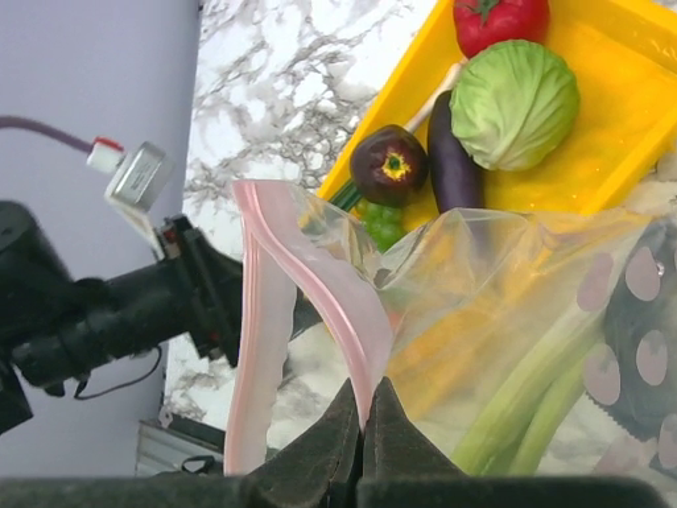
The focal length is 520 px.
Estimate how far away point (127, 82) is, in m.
0.782
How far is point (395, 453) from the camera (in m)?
0.090
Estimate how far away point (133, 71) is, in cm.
78.8
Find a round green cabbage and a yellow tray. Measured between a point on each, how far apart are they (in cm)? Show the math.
Round green cabbage: pixel (515, 99), depth ≈ 38.7 cm
Yellow tray: pixel (647, 65), depth ≈ 40.9 cm
Difference in the image plane ≈ 11.7 cm
Depth difference = 40.9 − 38.7 = 2.2 cm
Straight-line distance = √(difference in the image plane² + depth difference²) = √(11.7² + 2.2²) = 11.9 cm
